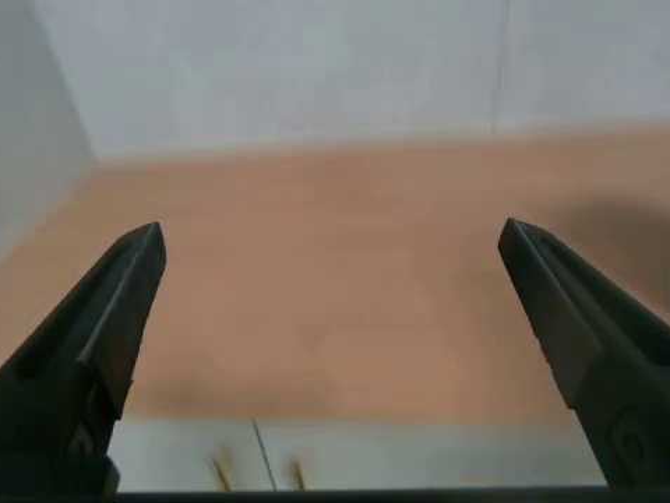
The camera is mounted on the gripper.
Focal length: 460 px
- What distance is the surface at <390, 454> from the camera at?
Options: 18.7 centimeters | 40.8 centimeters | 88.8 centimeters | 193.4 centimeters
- 40.8 centimeters
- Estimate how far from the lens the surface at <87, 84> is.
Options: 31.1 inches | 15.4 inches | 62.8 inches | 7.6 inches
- 31.1 inches
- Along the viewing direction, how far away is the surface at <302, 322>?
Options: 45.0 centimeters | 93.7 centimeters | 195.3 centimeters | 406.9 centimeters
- 45.0 centimeters
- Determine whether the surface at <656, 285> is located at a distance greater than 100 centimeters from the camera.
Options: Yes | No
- No
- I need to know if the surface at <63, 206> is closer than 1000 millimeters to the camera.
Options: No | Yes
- Yes
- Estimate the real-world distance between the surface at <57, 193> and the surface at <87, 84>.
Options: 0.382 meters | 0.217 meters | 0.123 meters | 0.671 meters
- 0.217 meters
